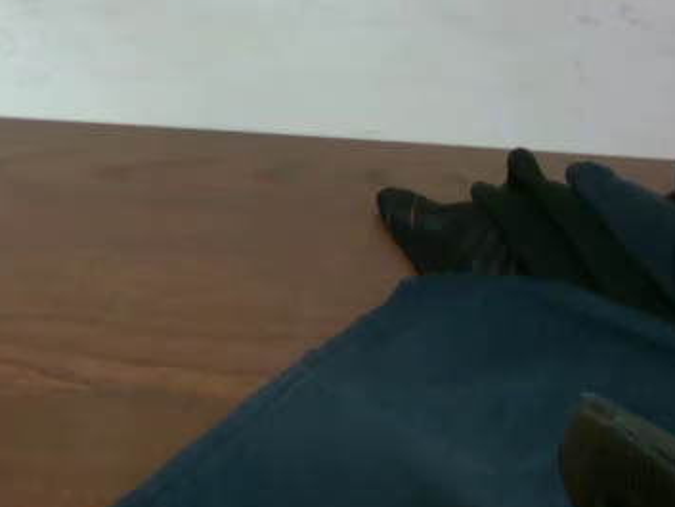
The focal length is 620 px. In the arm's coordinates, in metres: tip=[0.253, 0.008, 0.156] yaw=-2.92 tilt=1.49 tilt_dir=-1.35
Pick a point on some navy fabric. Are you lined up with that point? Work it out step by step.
Navy fabric: pixel (379, 463)
Going straight down, the gripper lands: below the image
Error right in the image ≈ 0.060 m
Error up in the image ≈ 0.126 m
Image right, in the arm's axes = (cos(yaw), sin(yaw)) = (cos(-2.92), sin(-2.92)) = (-0.976, -0.220)
Image up, in the arm's axes = (-sin(yaw), cos(yaw)) = (0.220, -0.976)
Move = error right × image right + error up × image up = 0.060 × (-0.976, -0.220) + 0.126 × (0.220, -0.976) = (-0.031, -0.136) m
Goal = tip + move = (0.253, 0.008) + (-0.031, -0.136) = (0.222, -0.128) m
Distance to move = √((-0.031)² + (-0.136)²) = 0.139 m
Lined up (within 0.02 m)? 0.139 ≥ 0.02, so no
